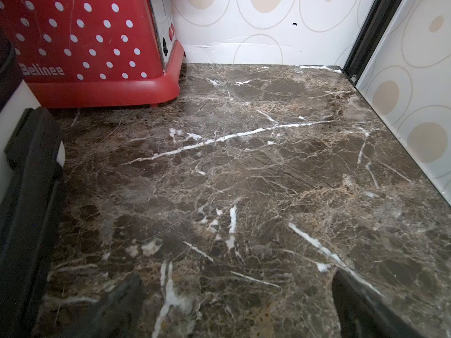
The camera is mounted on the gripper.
Prompt: Give the sideways, vertical and forward/back distances from the fingertips to the red polka-dot toaster. Answer in a sentence.
Response: Using the gripper's own axes, the move from the fingertips to the red polka-dot toaster is 5.9 inches to the left, 4.0 inches up and 7.0 inches forward.

